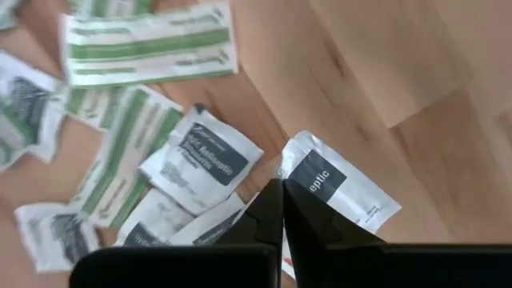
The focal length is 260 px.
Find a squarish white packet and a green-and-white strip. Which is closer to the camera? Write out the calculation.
Squarish white packet: at (158, 217), depth ≈ 15.2 cm
Green-and-white strip: at (173, 45), depth ≈ 13.1 cm
Comparison: 13.1 < 15.2
Answer: green-and-white strip
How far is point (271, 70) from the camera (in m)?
0.128
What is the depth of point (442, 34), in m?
0.116
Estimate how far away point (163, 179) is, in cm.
14.7
